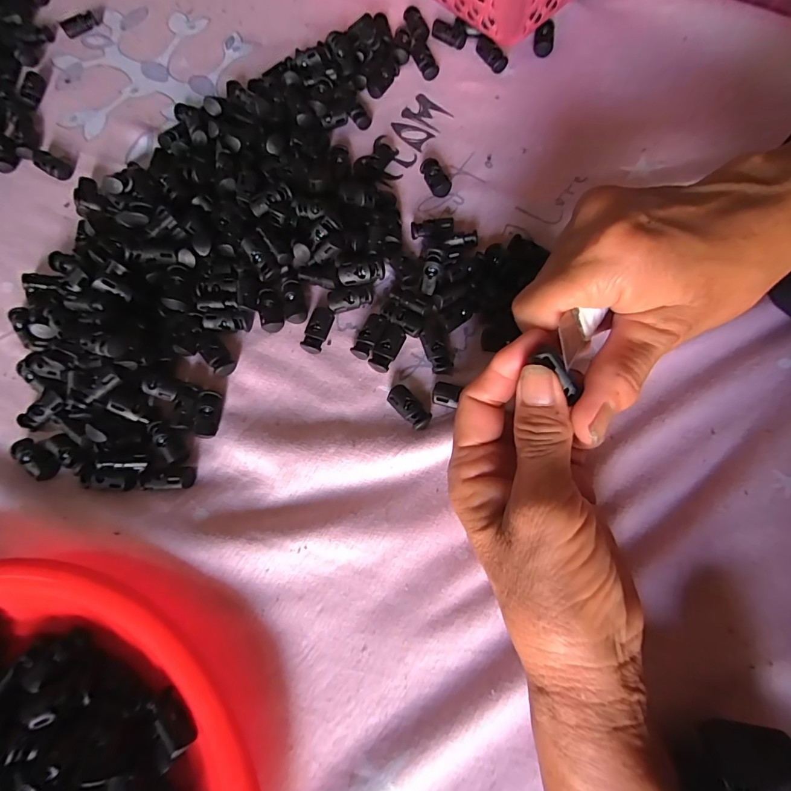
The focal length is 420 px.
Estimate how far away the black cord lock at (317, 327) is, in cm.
25.6
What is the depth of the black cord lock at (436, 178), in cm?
28.3
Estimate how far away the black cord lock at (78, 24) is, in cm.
34.9
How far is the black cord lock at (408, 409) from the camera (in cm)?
23.9
